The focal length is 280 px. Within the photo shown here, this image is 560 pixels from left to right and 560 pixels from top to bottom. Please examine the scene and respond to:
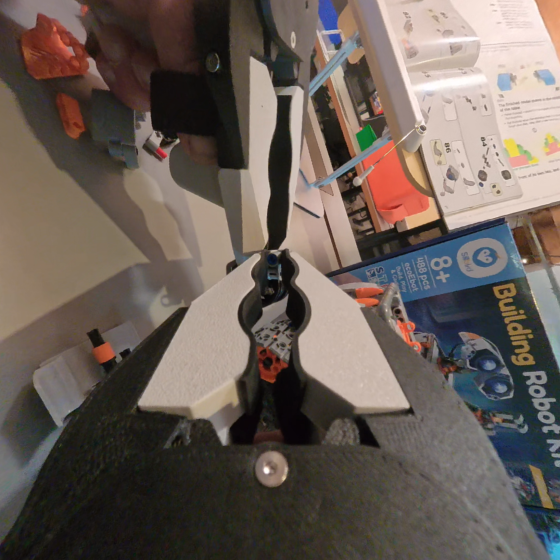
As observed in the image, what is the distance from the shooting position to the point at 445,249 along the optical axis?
330 millimetres

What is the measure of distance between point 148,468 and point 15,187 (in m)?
0.151

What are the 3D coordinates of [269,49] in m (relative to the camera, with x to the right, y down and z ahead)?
(-0.005, -0.098, 0.116)

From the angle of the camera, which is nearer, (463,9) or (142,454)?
(142,454)

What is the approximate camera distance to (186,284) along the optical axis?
19.9cm

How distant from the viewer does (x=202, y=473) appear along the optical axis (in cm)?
4.9

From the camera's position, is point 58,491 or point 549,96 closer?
point 58,491

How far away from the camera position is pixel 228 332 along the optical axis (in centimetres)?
8.3

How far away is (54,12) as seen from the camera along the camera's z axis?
0.169 metres

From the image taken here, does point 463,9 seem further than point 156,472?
Yes

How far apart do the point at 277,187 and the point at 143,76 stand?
8.5 cm

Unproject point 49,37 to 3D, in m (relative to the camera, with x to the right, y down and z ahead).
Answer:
(-0.132, -0.138, 0.154)

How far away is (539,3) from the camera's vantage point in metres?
4.204

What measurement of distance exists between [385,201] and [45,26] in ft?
5.629

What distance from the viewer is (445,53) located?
13.69 inches

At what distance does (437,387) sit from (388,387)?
0.040 feet

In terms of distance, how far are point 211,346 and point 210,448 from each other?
0.098ft

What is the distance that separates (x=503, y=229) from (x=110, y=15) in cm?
36.9

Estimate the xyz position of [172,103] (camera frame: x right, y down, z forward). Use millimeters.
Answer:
(-46, -74, 115)

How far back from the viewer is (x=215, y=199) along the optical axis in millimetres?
144

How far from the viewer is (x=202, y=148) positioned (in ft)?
0.404
